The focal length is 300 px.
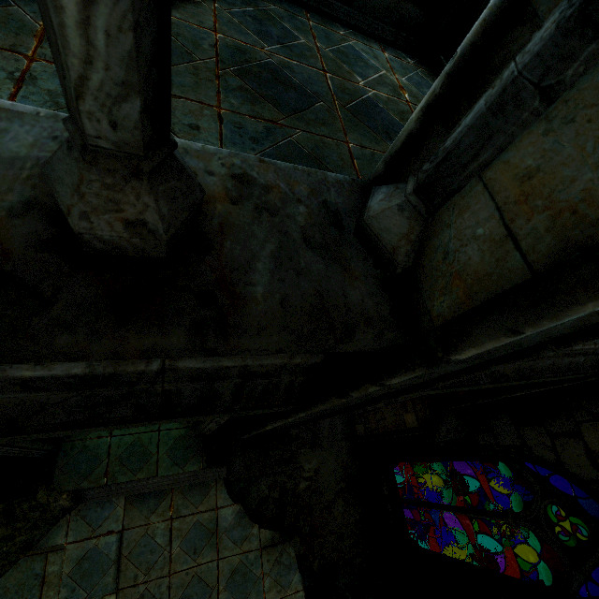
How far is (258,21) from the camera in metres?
3.85

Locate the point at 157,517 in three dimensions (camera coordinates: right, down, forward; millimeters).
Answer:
(-2578, 3956, 5445)

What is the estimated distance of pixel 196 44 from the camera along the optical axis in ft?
10.1

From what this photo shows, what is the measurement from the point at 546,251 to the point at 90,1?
3.07 feet

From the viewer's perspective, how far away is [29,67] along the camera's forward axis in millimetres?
2182

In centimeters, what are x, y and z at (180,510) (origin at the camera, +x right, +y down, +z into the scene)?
(-222, 393, 558)

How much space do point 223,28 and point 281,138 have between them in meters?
1.81

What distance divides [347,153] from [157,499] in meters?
6.57

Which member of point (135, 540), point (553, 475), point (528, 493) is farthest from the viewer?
point (528, 493)

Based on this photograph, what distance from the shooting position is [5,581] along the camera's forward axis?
4.47 metres

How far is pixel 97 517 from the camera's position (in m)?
5.14

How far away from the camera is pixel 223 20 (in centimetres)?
353

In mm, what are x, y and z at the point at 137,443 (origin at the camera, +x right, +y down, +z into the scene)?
(-3069, 2715, 5660)

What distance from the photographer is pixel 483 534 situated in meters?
7.89

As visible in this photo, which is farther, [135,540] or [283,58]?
[135,540]

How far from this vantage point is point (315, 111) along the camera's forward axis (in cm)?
333

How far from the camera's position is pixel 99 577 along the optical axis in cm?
481

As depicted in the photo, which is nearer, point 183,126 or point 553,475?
point 183,126

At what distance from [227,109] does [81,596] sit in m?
7.19

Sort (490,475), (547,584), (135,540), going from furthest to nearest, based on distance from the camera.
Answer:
(490,475)
(135,540)
(547,584)

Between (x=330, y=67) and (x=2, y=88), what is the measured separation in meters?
3.53

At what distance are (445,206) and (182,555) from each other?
7.03 metres

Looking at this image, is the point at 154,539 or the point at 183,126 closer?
the point at 183,126
